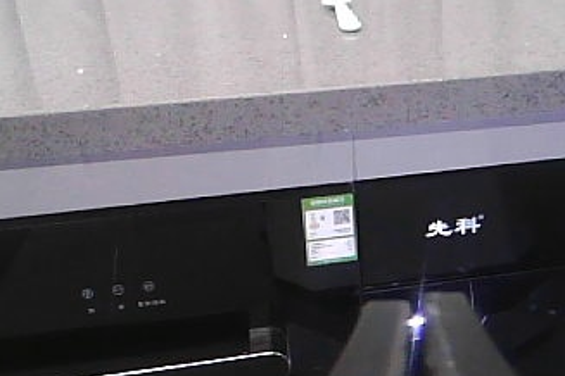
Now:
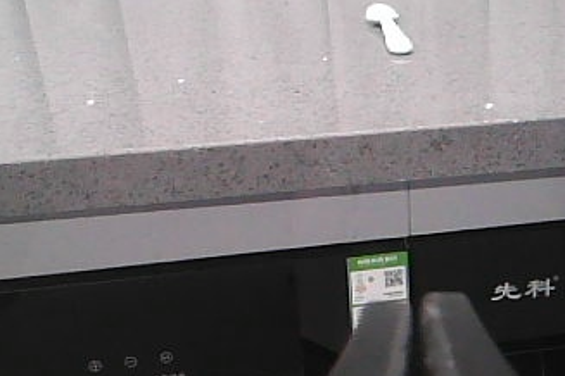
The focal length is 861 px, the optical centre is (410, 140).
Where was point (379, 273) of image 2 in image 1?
[329, 212]
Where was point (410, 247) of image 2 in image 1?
[355, 190]
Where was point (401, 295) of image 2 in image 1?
[349, 231]
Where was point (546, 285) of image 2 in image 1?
[473, 223]
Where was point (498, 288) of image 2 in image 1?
[431, 226]
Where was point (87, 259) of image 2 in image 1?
[80, 200]
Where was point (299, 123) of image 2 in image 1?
[259, 84]
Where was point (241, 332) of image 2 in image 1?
[212, 264]
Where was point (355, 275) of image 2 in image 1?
[308, 214]
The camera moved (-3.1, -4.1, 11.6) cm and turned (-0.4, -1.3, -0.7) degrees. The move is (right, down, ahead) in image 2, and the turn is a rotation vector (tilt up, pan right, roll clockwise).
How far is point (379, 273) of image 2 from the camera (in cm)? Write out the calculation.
Match in image 1: (329, 212)
Lens distortion: small
Corrected for the turn = (329, 212) rotated by (0.4, 1.3, 0.7) degrees = (348, 205)
Parallax in y = 205 - 273 = -68 px
Pixels from centre = 205 - 140 = 65 px
Depth = (focal length * move down - pixels from centre * move ahead) / parallax = (861 * (-4.1) - 65 * 11.6) / (-68) = (-3530.1 - 754) / (-68) = -4284.1 / (-68) = 63.0 cm
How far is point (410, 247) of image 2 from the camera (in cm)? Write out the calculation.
Match in image 1: (355, 190)
Lens distortion: small
Corrected for the turn = (355, 190) rotated by (0.4, 1.3, 0.7) degrees = (374, 183)
Parallax in y = 183 - 247 = -64 px
Pixels from centre = 183 - 140 = 43 px
Depth = (focal length * move down - pixels from centre * move ahead) / parallax = (861 * (-4.1) - 43 * 11.6) / (-64) = (-3530.1 - 498.8) / (-64) = -4028.9 / (-64) = 63.0 cm
